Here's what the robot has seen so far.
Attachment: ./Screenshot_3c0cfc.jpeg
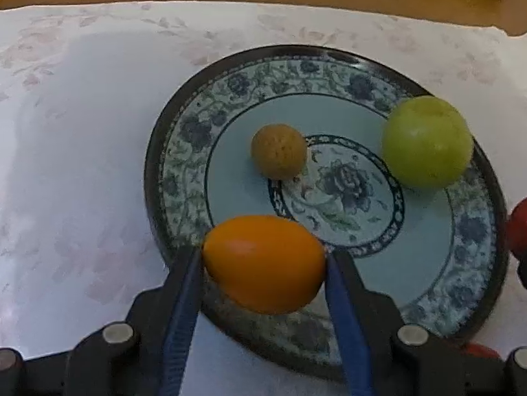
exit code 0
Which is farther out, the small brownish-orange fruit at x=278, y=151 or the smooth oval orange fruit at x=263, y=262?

the small brownish-orange fruit

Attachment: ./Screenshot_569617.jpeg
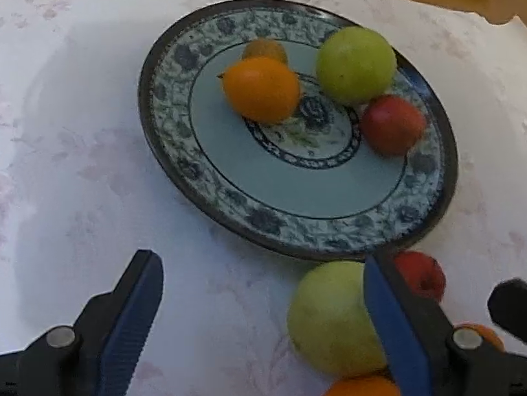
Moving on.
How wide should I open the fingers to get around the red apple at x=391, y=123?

around 1.3 in

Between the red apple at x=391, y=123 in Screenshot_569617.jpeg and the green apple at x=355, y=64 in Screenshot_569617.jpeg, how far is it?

around 1.4 in

